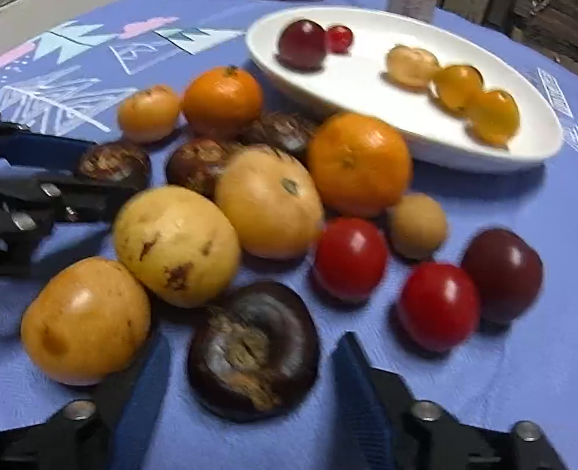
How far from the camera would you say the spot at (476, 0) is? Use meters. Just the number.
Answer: 1.036
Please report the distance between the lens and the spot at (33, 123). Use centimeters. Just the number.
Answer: 21.2
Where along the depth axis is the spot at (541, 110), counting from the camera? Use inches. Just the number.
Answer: 9.4
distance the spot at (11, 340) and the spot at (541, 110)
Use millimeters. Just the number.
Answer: 381
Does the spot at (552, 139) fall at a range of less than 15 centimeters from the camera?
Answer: No.
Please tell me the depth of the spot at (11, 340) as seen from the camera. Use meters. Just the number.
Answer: 0.109
